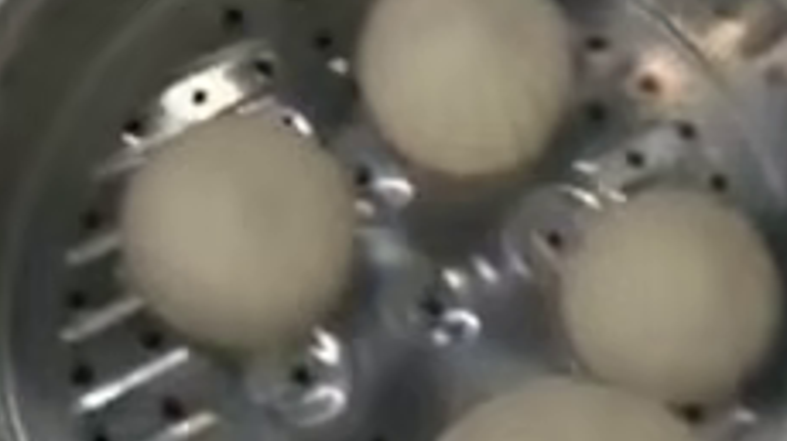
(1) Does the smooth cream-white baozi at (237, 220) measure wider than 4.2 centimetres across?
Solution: yes
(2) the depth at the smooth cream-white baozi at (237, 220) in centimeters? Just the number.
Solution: 34.4
